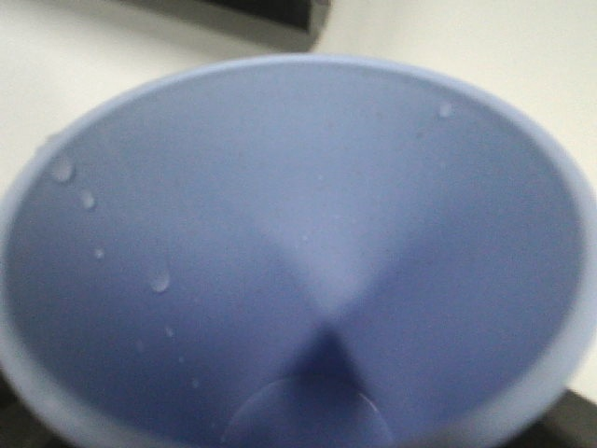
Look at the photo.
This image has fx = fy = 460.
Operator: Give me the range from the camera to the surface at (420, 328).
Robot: I'd estimate 0.121 metres.
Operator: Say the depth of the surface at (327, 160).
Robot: 0.120 metres or so.
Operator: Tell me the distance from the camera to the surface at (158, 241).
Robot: The camera is 0.109 metres from the surface at (158, 241).
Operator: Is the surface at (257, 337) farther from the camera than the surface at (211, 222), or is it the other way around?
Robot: That would be the surface at (257, 337).
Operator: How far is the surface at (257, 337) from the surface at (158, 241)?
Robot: approx 0.052 metres
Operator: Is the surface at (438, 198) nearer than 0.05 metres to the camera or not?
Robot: Nope
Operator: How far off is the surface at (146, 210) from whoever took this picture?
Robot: 0.105 metres, roughly.
